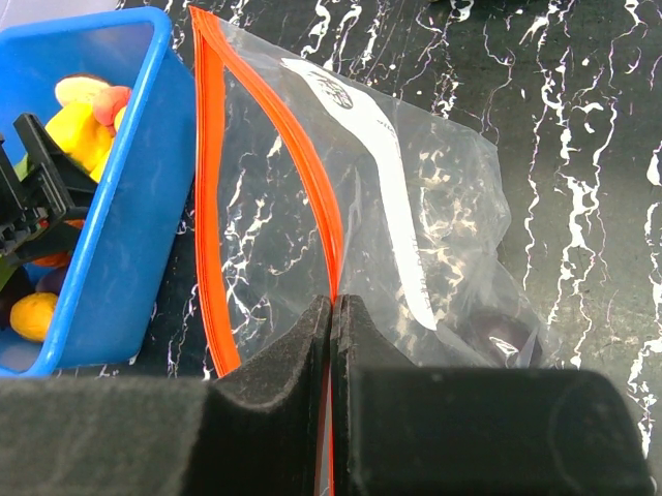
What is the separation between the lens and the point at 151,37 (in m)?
0.490

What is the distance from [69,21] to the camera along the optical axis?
528mm

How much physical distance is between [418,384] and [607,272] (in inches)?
14.54

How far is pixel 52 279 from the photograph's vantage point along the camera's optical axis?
21.21 inches

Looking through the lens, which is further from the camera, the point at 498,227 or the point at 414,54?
the point at 414,54

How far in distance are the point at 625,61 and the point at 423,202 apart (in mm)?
217

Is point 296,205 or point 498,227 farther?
point 296,205

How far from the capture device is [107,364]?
524mm

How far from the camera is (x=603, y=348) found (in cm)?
32.4

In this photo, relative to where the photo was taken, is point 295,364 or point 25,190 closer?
point 295,364

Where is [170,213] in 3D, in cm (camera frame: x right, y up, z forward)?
(-17.9, 3.9, 51.2)

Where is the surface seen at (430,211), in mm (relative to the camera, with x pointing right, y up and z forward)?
(88, 32, 390)

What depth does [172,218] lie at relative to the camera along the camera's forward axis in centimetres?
51.6

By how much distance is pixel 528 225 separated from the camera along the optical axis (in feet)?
1.223

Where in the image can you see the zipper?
(212,207)

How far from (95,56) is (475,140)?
463 mm

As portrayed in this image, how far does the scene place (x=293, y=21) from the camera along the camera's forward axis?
0.561 metres

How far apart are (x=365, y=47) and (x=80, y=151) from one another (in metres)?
0.367
